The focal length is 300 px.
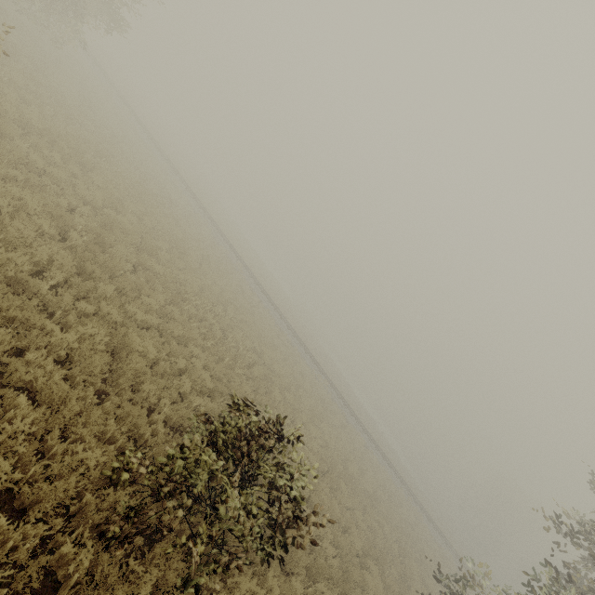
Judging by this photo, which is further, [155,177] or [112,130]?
[155,177]

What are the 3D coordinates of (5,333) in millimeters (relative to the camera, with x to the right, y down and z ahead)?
(-5014, 614, 5102)

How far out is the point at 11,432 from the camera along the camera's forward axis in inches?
168

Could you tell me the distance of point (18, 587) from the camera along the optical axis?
3.61m

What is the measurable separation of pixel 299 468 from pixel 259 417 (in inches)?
282

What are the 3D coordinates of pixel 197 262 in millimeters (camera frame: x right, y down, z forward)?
(-6357, -2217, 18922)

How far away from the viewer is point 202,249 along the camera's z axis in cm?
1984

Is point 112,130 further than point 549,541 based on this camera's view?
No

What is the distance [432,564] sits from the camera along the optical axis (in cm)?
2042

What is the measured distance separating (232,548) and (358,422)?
2557cm

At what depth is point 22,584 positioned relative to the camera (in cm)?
371

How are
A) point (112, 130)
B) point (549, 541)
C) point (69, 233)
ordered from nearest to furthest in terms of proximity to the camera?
point (69, 233) → point (112, 130) → point (549, 541)

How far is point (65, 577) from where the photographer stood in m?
4.02

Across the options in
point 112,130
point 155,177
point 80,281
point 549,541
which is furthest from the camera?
point 549,541

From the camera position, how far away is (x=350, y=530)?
40.9ft

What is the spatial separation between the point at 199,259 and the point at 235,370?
9.40 meters

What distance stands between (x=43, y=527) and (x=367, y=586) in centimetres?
1130

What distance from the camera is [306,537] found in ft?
14.8

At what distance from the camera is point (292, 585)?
24.4 feet

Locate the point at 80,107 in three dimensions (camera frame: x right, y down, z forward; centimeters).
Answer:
(-1268, -1110, 1738)

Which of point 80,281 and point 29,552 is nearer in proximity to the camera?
point 29,552
